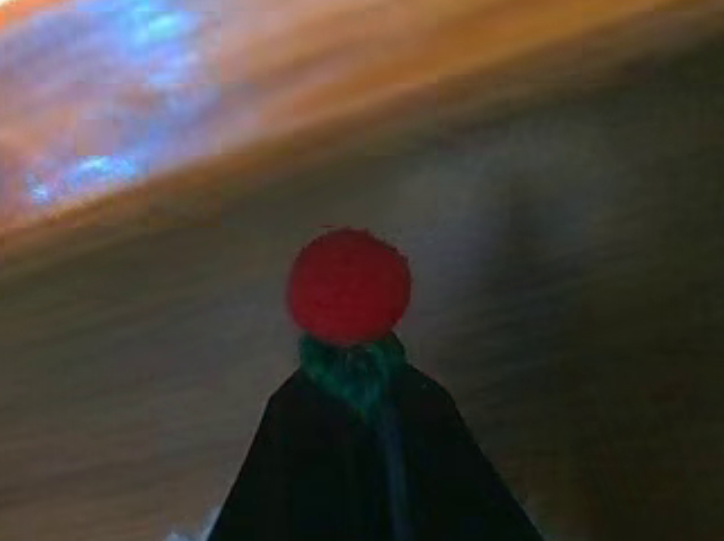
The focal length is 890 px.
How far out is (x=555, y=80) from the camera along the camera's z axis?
0.078m

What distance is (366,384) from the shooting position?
0.091 meters

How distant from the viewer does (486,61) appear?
0.253ft

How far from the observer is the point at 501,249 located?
201mm

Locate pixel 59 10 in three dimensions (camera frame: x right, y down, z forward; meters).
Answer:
(-0.028, -0.024, 0.082)

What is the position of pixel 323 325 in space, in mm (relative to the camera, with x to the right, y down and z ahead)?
(-4, 6, 92)

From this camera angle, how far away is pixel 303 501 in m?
0.076

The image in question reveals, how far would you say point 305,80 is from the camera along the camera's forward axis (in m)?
0.080

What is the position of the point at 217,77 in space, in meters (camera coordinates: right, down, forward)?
(-0.013, -0.017, 0.081)

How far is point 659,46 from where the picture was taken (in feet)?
0.254

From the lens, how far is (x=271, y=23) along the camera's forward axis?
80 mm

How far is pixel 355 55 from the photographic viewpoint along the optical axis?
3.11 inches
